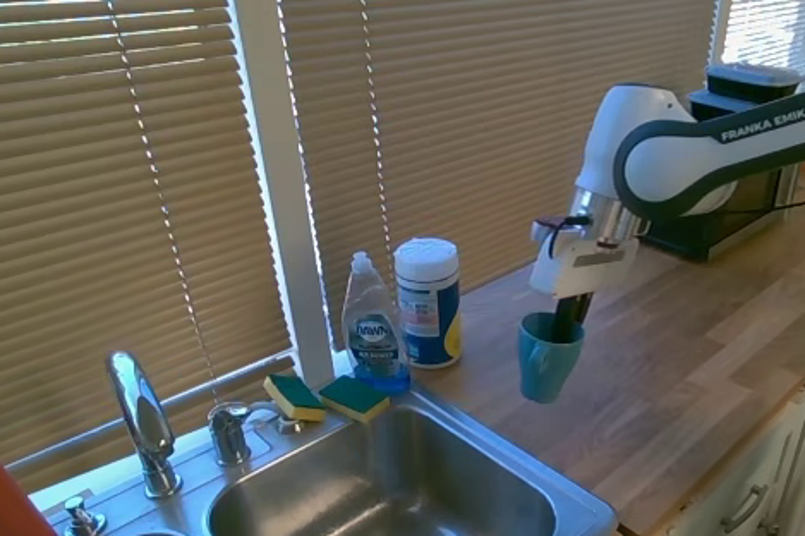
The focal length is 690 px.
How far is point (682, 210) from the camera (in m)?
0.695
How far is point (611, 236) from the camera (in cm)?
82.5
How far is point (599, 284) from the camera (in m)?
0.894
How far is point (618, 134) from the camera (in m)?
0.787
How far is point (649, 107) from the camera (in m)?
0.775
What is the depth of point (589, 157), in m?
0.819
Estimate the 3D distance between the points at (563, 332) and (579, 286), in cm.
7.8
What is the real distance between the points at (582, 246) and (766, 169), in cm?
22.8
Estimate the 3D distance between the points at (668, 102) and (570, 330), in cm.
30.2
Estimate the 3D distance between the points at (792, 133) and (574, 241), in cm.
25.4
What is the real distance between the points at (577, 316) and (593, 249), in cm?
10.1
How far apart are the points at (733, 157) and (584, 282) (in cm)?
25.3
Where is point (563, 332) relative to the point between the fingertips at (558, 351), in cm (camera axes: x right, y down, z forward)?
0.4, -2.6, -2.5
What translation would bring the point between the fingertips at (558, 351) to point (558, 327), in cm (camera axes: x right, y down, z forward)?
-0.2, -3.2, -2.2
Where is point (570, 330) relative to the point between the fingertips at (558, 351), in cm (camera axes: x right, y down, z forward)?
1.3, -2.8, -2.5
